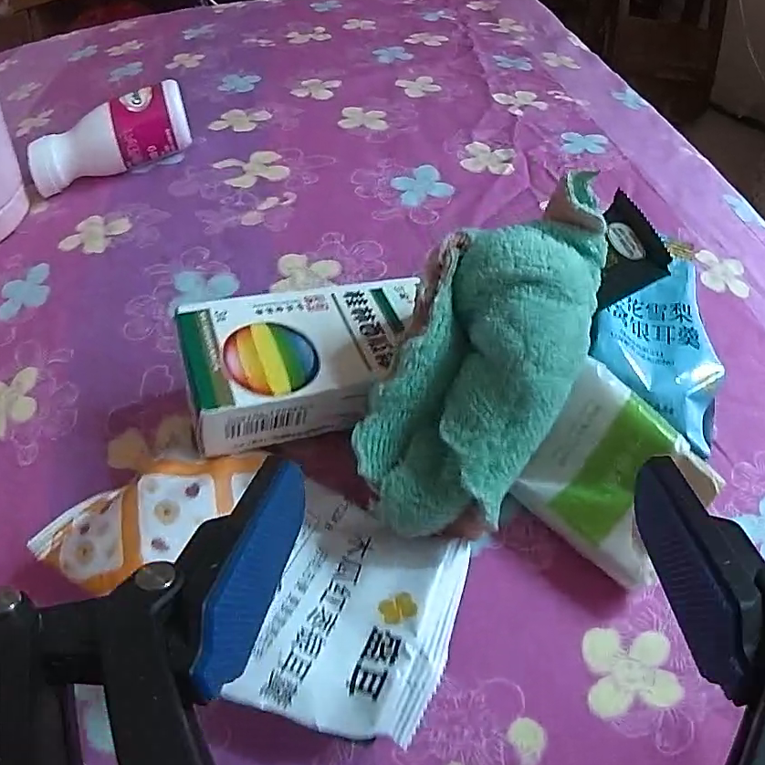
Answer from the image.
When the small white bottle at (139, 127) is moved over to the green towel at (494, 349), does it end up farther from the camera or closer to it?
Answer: closer
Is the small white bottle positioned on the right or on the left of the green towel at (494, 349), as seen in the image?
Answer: left
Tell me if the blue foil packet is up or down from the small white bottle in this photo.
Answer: down
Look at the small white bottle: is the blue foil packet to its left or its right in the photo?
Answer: right
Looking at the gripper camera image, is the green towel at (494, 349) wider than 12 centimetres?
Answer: nope
